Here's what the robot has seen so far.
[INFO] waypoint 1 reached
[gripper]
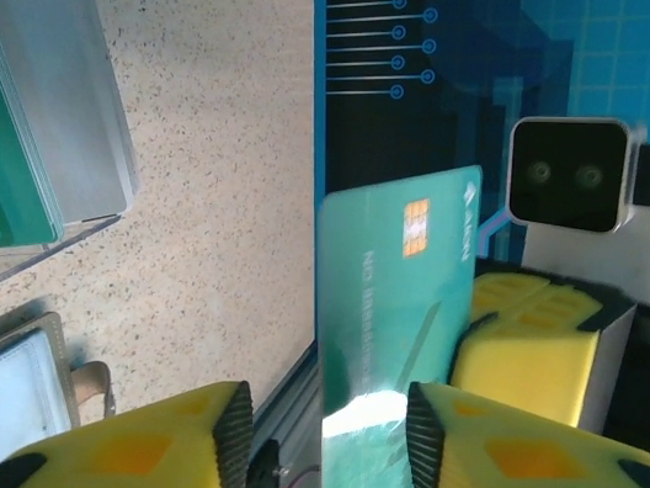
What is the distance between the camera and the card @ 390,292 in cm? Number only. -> 9.7
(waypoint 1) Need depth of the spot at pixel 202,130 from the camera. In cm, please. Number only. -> 36.0
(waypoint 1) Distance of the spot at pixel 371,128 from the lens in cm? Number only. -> 64.2
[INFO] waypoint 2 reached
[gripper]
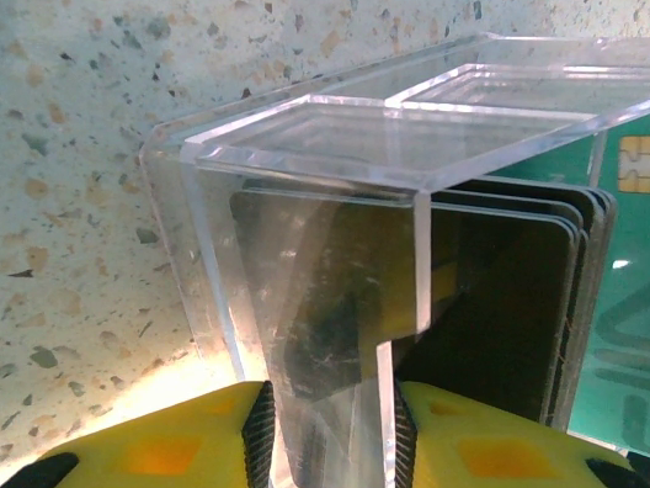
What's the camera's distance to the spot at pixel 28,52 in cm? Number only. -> 6.5
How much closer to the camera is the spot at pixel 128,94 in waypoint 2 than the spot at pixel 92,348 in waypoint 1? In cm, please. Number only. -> 19.8
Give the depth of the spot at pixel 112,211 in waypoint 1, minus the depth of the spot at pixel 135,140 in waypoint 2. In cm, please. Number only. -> 10.1
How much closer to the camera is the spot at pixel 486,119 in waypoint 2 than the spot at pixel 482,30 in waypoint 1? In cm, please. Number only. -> 49.3
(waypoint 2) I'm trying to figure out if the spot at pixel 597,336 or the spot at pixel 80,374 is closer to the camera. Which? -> spot at pixel 80,374
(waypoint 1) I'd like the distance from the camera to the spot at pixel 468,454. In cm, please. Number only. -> 6.4
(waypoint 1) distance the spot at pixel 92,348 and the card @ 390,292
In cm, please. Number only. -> 23.4
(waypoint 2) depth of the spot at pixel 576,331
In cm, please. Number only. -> 7.5
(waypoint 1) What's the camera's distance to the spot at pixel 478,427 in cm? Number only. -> 7.1
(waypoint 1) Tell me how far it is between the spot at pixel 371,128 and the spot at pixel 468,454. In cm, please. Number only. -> 60.8
